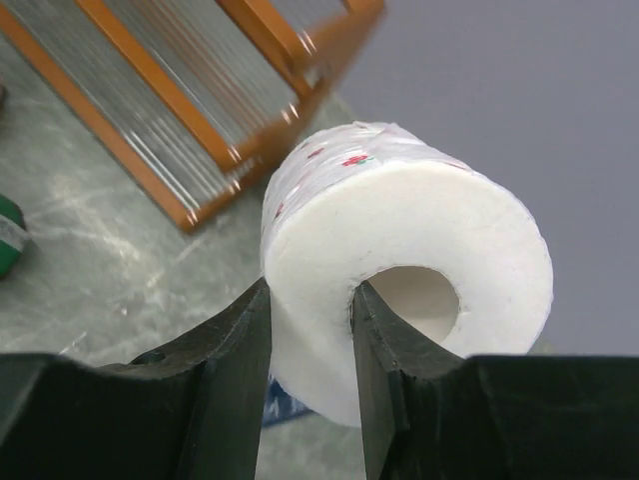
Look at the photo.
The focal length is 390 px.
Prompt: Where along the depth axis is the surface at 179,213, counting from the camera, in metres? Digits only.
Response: 0.484

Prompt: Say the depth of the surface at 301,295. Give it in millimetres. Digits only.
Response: 134

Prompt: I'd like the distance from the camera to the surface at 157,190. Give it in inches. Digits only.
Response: 19.0

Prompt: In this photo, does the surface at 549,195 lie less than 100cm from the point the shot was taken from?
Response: Yep.

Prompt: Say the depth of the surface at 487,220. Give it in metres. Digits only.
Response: 0.131

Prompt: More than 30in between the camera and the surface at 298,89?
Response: Nope.

